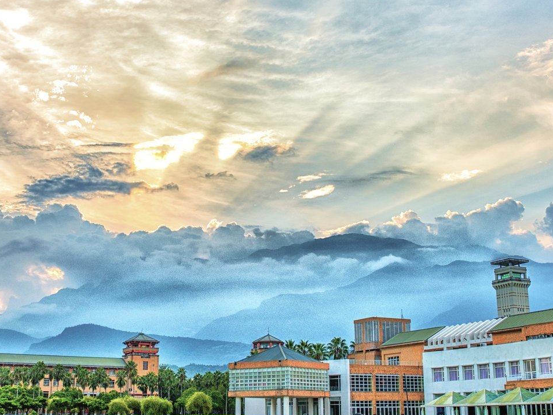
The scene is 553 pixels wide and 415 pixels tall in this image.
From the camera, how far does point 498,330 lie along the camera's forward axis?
79062mm

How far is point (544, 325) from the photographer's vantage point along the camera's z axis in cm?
7265

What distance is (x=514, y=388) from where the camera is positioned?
70333 millimetres

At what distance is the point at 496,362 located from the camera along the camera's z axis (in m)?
76.7

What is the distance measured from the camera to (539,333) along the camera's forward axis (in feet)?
239

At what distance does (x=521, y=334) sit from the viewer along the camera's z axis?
2978 inches

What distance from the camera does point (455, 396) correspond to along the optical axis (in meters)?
77.2
